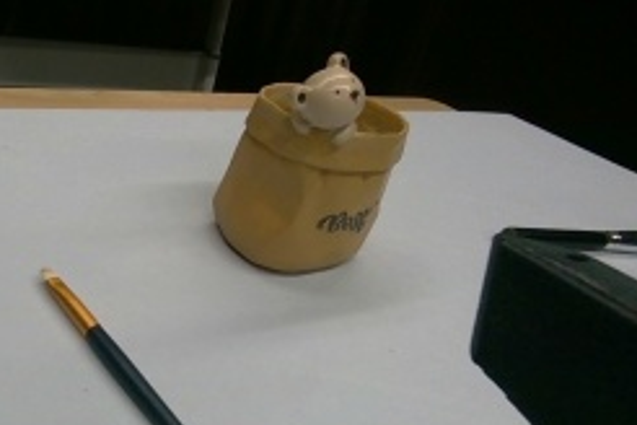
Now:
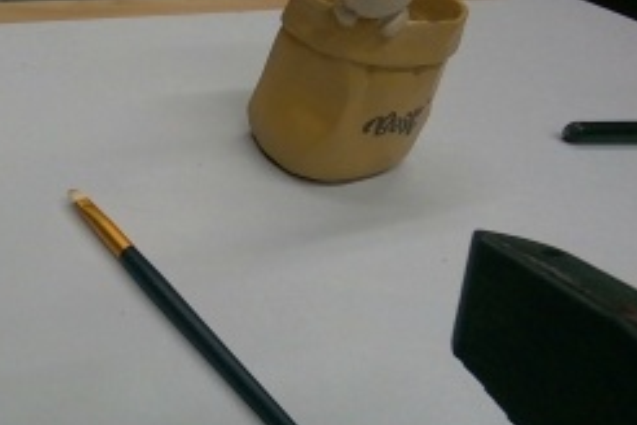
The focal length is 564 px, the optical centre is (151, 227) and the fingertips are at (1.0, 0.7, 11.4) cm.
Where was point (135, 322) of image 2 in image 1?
[98, 400]
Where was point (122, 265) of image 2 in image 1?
[88, 344]
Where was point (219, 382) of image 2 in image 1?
out of view
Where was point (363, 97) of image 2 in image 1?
[317, 196]
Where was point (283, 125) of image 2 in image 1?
[245, 218]
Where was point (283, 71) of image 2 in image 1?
[246, 169]
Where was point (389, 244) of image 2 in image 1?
[341, 334]
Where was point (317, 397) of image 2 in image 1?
out of view
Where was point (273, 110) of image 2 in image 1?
[236, 203]
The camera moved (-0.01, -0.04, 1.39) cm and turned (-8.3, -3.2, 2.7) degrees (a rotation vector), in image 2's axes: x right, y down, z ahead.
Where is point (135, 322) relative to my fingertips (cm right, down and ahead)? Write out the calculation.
In image 1: (98, 400)
Lens distortion: small
Without the rotation = (98, 400) rotated by (8.3, 3.2, -2.7) degrees = (137, 315)
Shift in y = 315 - 322 = -7 px, too small to triangulate
Depth ≈ 19.0 cm
Right of the camera = (x - centre x) * depth / focal length = (135 - 151) * 19.0 / 564 = -0.5 cm
Down from the camera = (y - centre y) * depth / focal length = (322 - 227) * 19.0 / 564 = 3.2 cm
From the fingertips = (right, down, depth) - fingertips = (-0.5, 3.2, 19.0) - (1.0, 0.7, 11.4) = (-1.5, 2.5, 7.6) cm
Would the fingertips close on that exact spot? no
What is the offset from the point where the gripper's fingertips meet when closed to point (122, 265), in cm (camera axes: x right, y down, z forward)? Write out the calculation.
In image 1: (88, 344)
Lens distortion: small
Without the rotation = (88, 344) rotated by (8.3, 3.2, -2.7) degrees = (124, 262)
Shift in y = 262 - 265 = -3 px, too small to triangulate
Depth ≈ 21.1 cm
Right of the camera = (x - centre x) * depth / focal length = (122 - 151) * 21.1 / 564 = -1.1 cm
Down from the camera = (y - centre y) * depth / focal length = (265 - 227) * 21.1 / 564 = 1.4 cm
From the fingertips = (right, down, depth) - fingertips = (-1.1, 1.4, 21.1) - (1.0, 0.7, 11.4) = (-2.1, 0.7, 9.7) cm
Would the fingertips close on that exact spot? no
